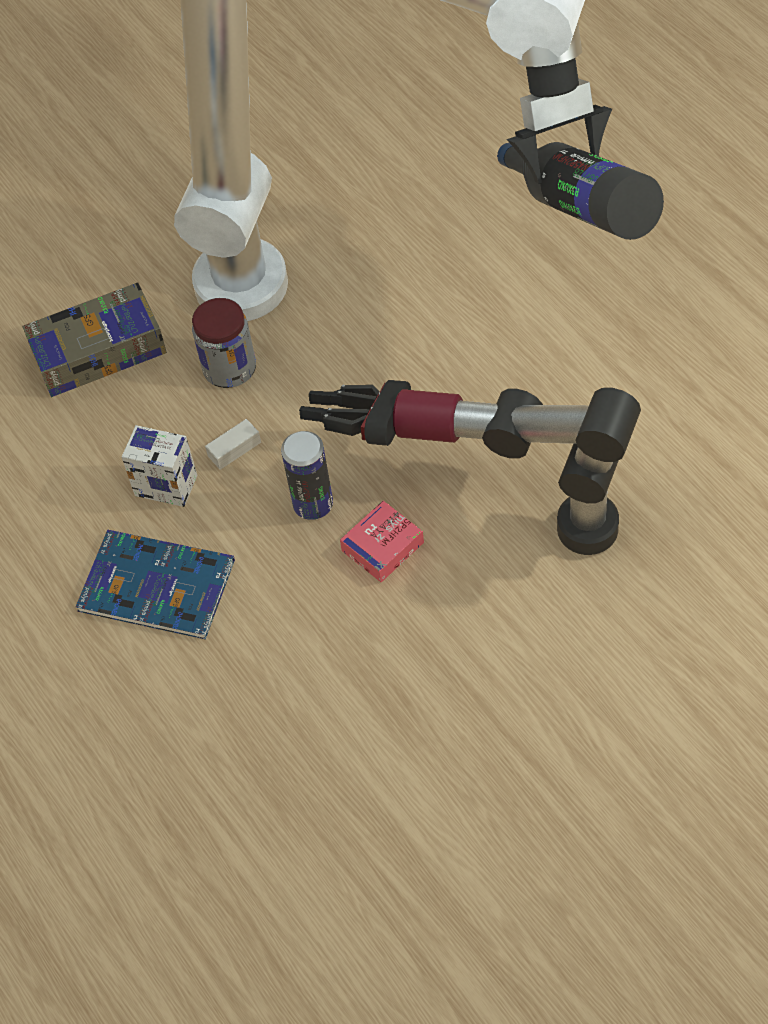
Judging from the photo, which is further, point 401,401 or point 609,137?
point 609,137

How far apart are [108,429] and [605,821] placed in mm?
860

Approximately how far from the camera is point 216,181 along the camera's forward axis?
93.98 inches

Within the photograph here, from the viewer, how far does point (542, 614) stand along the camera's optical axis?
231.5 cm

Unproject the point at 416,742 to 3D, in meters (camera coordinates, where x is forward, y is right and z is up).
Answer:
(2.234, 0.039, -0.276)

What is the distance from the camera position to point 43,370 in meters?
2.50

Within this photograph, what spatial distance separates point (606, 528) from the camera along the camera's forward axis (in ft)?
7.66

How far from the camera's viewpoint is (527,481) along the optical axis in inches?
95.32

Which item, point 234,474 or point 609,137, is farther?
point 609,137

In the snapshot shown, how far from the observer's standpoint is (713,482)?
2399mm

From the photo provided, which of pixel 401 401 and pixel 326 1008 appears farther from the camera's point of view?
pixel 401 401

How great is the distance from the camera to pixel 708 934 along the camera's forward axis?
2083 mm

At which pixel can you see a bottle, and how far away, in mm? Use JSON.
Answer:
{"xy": [591, 188], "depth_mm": 2132}

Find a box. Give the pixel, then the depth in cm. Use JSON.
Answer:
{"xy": [382, 541], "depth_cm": 235.4}

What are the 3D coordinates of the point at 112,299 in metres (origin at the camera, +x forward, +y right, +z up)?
(2.562, -0.373, 0.292)

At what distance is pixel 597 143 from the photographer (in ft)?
7.33

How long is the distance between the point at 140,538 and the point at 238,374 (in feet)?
0.89

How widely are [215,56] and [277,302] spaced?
0.47m

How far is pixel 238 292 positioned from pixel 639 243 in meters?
0.57
